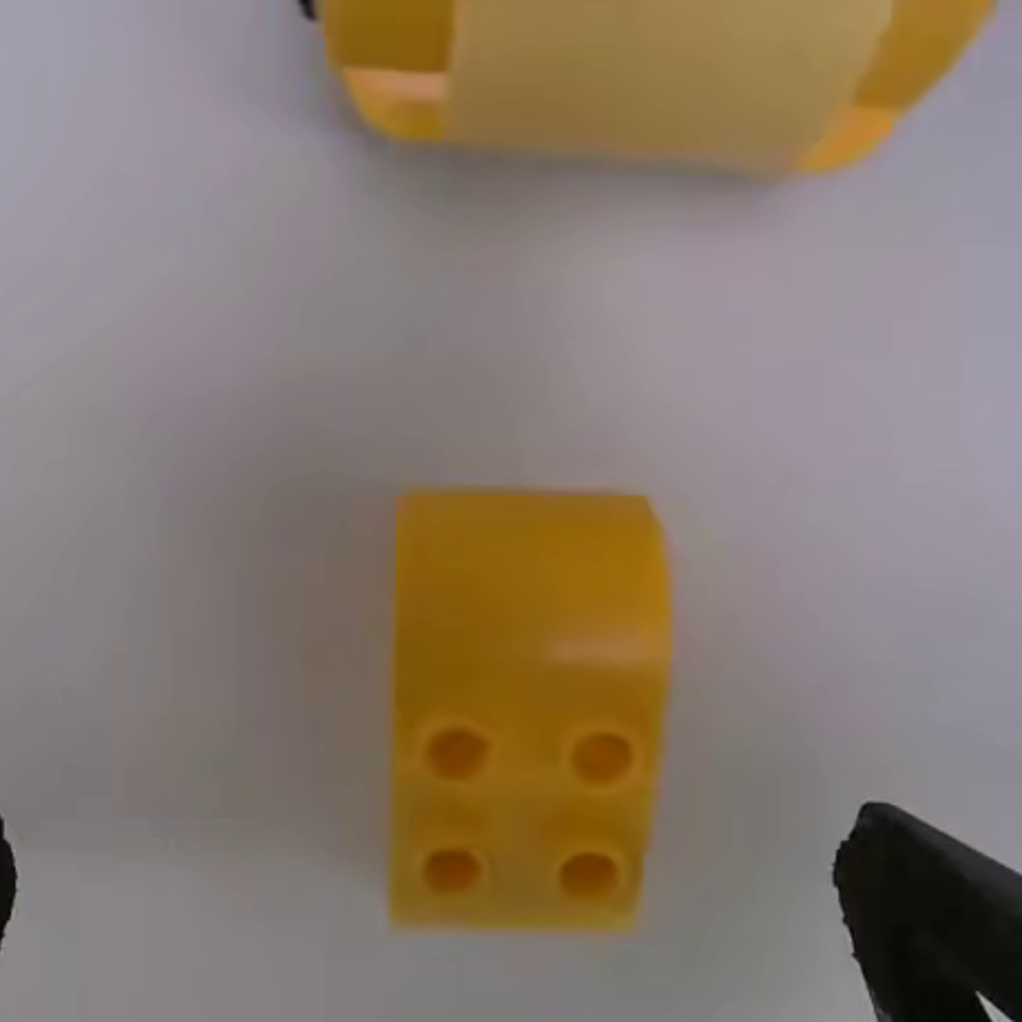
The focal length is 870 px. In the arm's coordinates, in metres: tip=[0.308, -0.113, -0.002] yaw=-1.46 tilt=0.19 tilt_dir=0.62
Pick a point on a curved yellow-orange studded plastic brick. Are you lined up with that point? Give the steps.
Curved yellow-orange studded plastic brick: at (532, 596)
Spot straight below the gripper: (423, 821)
Error right in the image ~ 0.011 m
Error up in the image ~ 0.027 m
Image right, in the arm's axes = (cos(yaw), sin(yaw)) = (cos(-1.46), sin(-1.46)) = (0.111, -0.994)
Image up, in the arm's axes = (-sin(yaw), cos(yaw)) = (0.994, 0.111)
Move = error right * image right + error up * image up = 0.011 * (0.111, -0.994) + 0.027 * (0.994, 0.111) = (0.028, -0.008) m
Goal = tip + move = (0.308, -0.113) + (0.028, -0.008) = (0.336, -0.121) m
Length of the move = sqrt(0.028**2 + (-0.008)**2) = 0.029 m
Lined up (within 0.02 m)? 0.029 >= 0.02, so no
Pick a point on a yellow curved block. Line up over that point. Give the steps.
Yellow curved block: at (753, 87)
Spot straight below the gripper: (423, 821)
Error right in the image ~ 0.028 m
Error up in the image ~ 0.075 m
Image right, in the arm's axes = (cos(yaw), sin(yaw)) = (cos(-1.46), sin(-1.46)) = (0.111, -0.994)
Image up, in the arm's axes = (-sin(yaw), cos(yaw)) = (0.994, 0.111)
Move = error right * image right + error up * image up = 0.028 * (0.111, -0.994) + 0.075 * (0.994, 0.111) = (0.078, -0.020) m
Goal = tip + move = (0.308, -0.113) + (0.078, -0.020) = (0.386, -0.133) m
Length of the move = sqrt(0.078**2 + (-0.020)**2) = 0.081 m
Lined up before the move (within 0.02 m)? 0.081 >= 0.02, so no
